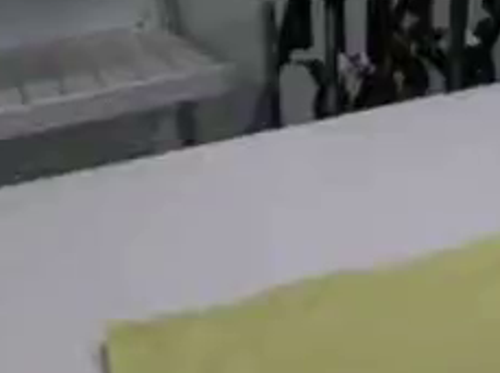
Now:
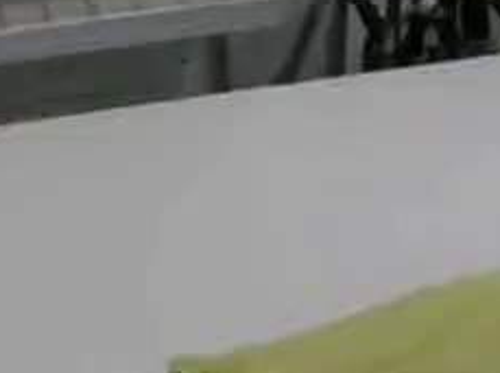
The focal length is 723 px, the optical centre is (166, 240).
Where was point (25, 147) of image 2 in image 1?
out of view
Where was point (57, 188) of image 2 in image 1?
[11, 237]
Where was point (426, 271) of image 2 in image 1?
[271, 274]
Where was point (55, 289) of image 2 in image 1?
[3, 306]
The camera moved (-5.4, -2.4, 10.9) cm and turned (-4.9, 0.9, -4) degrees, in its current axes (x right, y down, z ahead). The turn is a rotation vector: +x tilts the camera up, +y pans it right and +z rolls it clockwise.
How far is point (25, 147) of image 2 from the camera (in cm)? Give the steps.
Match in image 1: out of view, so can't triangulate
Depth: about 41.9 cm
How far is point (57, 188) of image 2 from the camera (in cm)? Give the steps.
Match in image 1: (11, 237)
Lens distortion: small
With the camera's turn undone = (11, 237) rotated by (4.9, -0.9, 4) degrees = (1, 164)
Shift in x = 1 - 57 = -56 px
Pixels from centre = 1 - 166 = -165 px
Depth = (focal length * move right - pixels from centre * move ahead) / shift = (723 * (-5.4) - (-165) * 10.9) / (-56) = (-3904.2 - (-1798.5)) / (-56) = -2105.7 / (-56) = 37.6 cm
